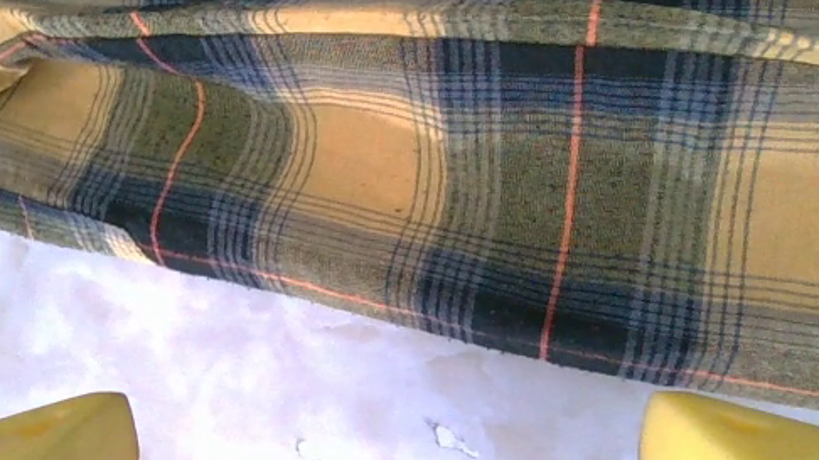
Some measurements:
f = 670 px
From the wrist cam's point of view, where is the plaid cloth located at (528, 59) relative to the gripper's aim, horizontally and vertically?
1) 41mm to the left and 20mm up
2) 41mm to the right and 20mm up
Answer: 2) 41mm to the right and 20mm up
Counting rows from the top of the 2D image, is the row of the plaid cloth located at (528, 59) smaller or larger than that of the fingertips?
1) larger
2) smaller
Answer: 2) smaller
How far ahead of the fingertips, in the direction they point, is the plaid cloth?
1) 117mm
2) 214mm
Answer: 1) 117mm
